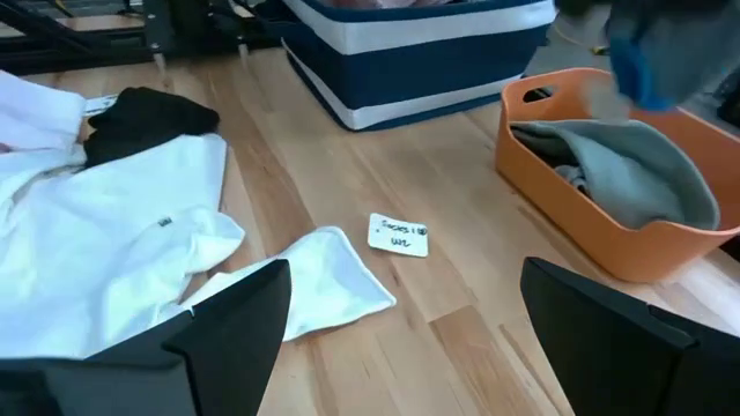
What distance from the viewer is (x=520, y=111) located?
0.37m

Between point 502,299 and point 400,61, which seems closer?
point 502,299

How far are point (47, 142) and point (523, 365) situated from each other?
43.6 cm

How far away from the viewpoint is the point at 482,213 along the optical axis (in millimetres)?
341

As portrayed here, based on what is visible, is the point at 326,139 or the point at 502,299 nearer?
the point at 502,299

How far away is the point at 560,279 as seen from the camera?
0.09 meters

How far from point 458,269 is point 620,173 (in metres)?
0.14

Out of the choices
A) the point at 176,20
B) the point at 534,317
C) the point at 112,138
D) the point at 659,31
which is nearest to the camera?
the point at 534,317

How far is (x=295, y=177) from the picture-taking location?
0.36 meters

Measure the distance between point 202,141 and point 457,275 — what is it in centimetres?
25.5

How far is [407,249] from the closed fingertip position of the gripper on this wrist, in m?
0.20

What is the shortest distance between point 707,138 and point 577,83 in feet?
0.40

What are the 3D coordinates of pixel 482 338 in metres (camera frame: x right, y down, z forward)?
(0.072, 0.088, 0.255)

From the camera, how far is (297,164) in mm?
370

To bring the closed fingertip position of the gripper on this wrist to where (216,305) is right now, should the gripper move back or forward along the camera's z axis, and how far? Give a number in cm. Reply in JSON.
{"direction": "back", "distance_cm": 3.5}

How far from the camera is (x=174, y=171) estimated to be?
12.41 inches

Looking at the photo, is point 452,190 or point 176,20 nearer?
point 452,190

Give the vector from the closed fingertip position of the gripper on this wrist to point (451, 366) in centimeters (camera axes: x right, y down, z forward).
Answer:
(3.7, 8.3, 13.1)

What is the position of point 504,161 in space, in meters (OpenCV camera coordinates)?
(0.124, -0.047, 0.363)

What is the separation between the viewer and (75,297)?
0.814 feet

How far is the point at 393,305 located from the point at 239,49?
44.7cm

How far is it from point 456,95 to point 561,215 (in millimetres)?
191

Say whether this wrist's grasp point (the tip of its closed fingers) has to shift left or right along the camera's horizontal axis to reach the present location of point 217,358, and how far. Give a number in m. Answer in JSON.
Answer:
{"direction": "left", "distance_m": 0.039}

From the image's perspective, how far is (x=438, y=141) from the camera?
41.6 centimetres

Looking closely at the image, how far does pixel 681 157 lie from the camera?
0.27 meters

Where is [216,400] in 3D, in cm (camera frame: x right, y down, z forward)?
(-2.9, 3.4, 6.6)

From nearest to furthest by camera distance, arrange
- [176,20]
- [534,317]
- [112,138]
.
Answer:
[534,317], [112,138], [176,20]
